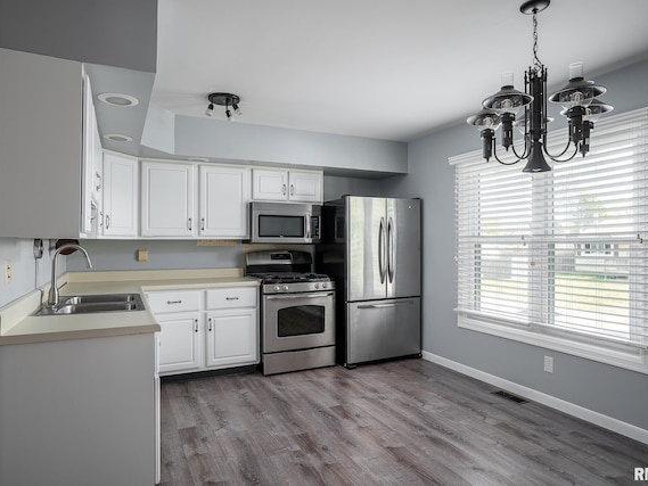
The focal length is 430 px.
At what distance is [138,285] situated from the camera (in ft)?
12.6

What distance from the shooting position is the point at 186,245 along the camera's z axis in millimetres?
4396

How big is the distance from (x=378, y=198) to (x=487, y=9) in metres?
2.42

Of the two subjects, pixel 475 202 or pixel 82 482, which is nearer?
pixel 82 482

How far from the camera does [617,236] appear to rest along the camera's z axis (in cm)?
278

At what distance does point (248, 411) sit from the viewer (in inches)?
124

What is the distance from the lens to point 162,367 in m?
3.72

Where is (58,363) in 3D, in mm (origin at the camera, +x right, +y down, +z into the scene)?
(-1096, 499, 1761)

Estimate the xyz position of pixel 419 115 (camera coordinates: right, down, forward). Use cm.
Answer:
(86, -115, 385)

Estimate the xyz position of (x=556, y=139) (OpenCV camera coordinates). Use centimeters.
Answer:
(173, -77, 317)

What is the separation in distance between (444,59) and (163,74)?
186 cm

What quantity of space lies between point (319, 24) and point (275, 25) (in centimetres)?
24

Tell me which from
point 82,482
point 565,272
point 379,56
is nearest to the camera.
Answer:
point 82,482

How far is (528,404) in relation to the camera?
3.28 meters

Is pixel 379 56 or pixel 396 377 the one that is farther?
pixel 396 377

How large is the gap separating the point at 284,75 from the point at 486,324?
2.70 metres

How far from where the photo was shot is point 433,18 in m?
2.18

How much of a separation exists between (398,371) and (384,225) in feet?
4.80

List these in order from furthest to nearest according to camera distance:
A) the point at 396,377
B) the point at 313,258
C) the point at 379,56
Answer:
the point at 313,258
the point at 396,377
the point at 379,56

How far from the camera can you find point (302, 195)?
4590mm

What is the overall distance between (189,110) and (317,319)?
90.0 inches

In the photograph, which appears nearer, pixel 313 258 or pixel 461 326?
pixel 461 326

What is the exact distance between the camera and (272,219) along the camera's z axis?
14.4 ft
